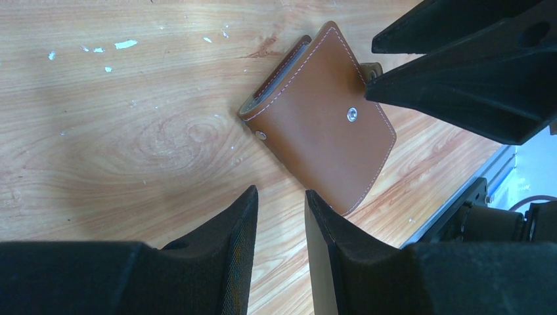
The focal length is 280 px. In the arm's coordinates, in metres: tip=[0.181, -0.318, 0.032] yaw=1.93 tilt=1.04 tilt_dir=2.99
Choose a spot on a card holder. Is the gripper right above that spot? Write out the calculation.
Card holder: pixel (326, 130)
Going straight down, the gripper lands at: (255, 190)
Error right in the picture ≈ 0.033 m
Error up in the picture ≈ 0.037 m
Picture right, in the arm's axes = (cos(yaw), sin(yaw)) = (cos(1.93), sin(1.93)) = (-0.352, 0.936)
Picture up, in the arm's axes = (-sin(yaw), cos(yaw)) = (-0.936, -0.352)
Move = error right × picture right + error up × picture up = 0.033 × (-0.352, 0.936) + 0.037 × (-0.936, -0.352) = (-0.046, 0.018) m
New position = tip + move = (0.181, -0.318) + (-0.046, 0.018) = (0.135, -0.300) m
Distance to move = √((-0.046)² + 0.018²) = 0.049 m
Lined up (within 0.02 m)? 0.049 ≥ 0.02, so no
